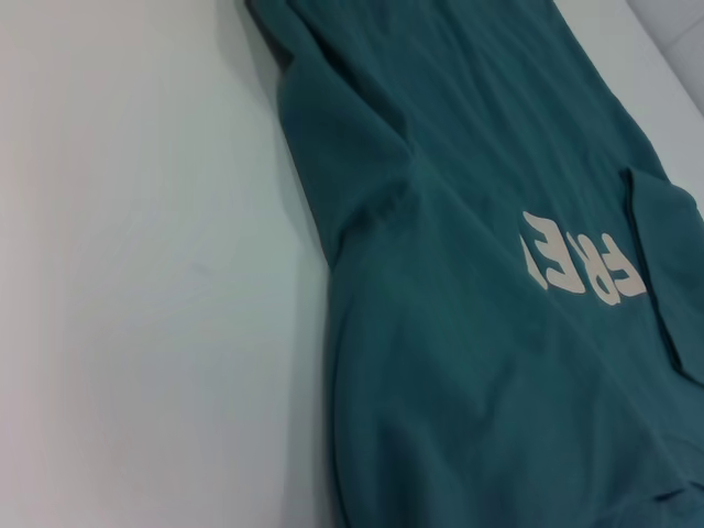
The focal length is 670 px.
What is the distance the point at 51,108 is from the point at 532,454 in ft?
0.69

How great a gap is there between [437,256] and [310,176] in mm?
64

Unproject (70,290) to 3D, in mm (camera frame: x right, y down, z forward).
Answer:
(-78, 6, 194)

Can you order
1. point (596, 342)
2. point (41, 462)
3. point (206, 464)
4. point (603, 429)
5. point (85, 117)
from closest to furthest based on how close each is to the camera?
1. point (41, 462)
2. point (206, 464)
3. point (85, 117)
4. point (603, 429)
5. point (596, 342)

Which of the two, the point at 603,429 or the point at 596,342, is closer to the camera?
the point at 603,429

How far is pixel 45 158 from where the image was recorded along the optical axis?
0.697ft

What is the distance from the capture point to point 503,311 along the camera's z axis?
0.29 metres

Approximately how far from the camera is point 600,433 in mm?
291

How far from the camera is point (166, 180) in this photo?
23.9 cm

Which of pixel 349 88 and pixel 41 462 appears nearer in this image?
pixel 41 462

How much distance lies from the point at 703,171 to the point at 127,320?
27.81 inches

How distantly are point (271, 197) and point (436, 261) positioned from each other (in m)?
0.07

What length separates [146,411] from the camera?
0.19 metres

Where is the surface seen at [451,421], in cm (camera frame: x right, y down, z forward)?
(3.8, 5.4, 23.7)

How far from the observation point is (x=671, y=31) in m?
0.95

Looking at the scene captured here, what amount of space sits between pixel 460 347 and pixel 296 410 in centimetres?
7.6

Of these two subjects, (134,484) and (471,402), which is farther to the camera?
(471,402)

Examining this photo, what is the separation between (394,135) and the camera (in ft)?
0.95

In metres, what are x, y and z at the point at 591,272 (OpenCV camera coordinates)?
(0.150, 0.002, 0.410)

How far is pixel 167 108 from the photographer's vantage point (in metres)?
0.26

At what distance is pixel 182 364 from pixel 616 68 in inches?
26.71

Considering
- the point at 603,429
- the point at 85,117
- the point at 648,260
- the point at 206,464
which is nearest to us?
the point at 206,464

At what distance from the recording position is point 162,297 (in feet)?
0.69
